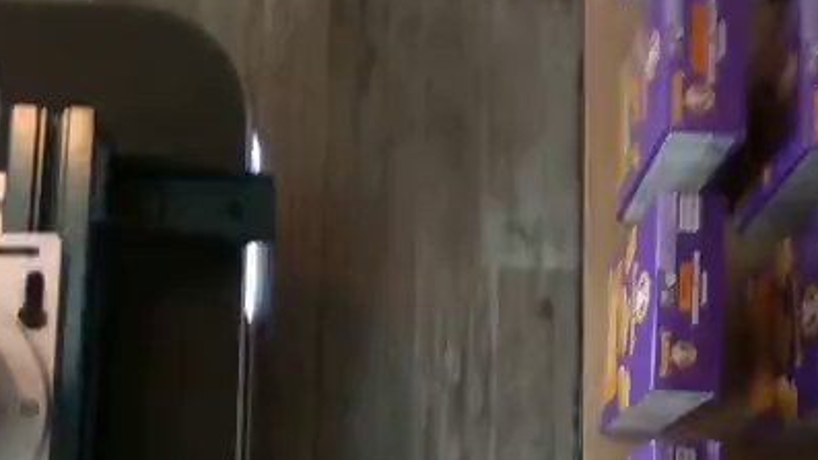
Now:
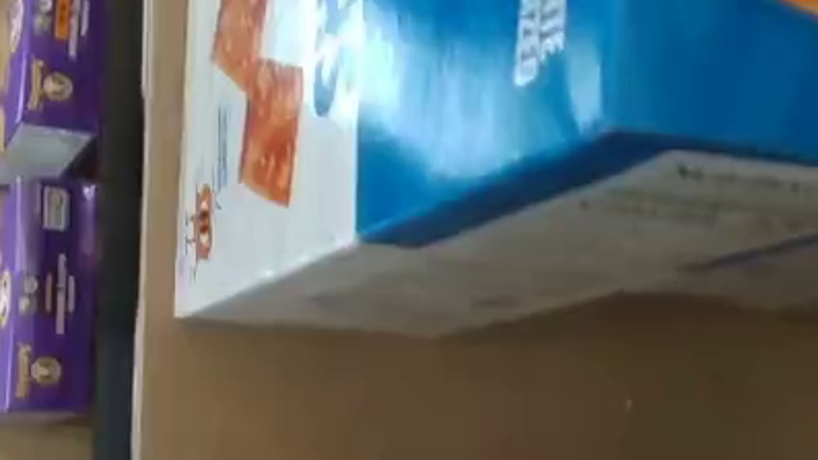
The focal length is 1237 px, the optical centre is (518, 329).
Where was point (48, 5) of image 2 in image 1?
[672, 280]
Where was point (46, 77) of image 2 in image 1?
[673, 346]
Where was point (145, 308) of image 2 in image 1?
out of view
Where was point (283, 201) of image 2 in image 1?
out of view
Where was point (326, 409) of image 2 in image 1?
out of view
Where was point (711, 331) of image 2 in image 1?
out of view
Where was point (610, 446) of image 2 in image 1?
out of view
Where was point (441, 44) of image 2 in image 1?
out of view
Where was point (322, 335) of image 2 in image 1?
out of view
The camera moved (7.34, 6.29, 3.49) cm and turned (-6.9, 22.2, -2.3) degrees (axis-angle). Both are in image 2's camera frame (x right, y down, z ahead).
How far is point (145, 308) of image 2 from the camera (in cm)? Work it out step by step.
In image 1: out of view, so can't triangulate
Depth by eye ≈ 32.0 cm
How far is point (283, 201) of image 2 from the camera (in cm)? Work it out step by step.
In image 1: out of view, so can't triangulate
Depth by eye ≈ 24.2 cm
